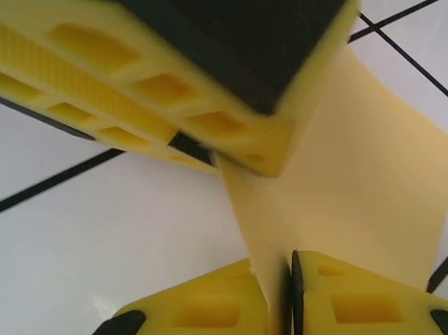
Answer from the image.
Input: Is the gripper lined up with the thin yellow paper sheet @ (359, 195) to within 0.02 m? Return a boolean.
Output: False
